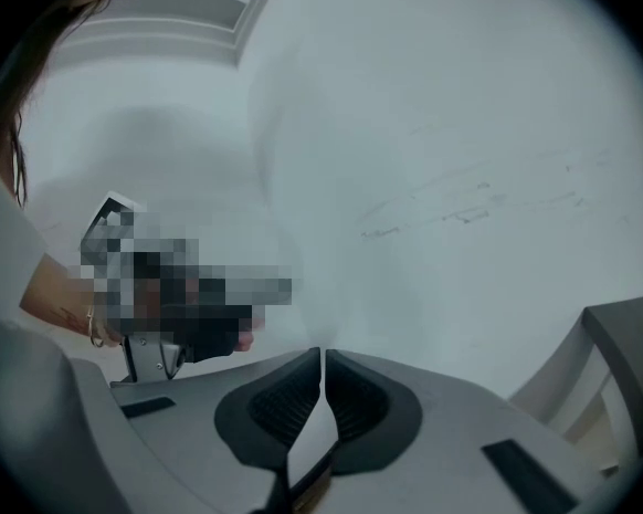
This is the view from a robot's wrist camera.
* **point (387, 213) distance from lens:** 0.25 metres
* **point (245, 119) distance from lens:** 0.40 metres
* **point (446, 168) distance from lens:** 0.17 metres
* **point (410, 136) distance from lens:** 0.19 metres
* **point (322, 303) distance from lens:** 0.40 metres
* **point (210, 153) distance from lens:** 0.34 metres
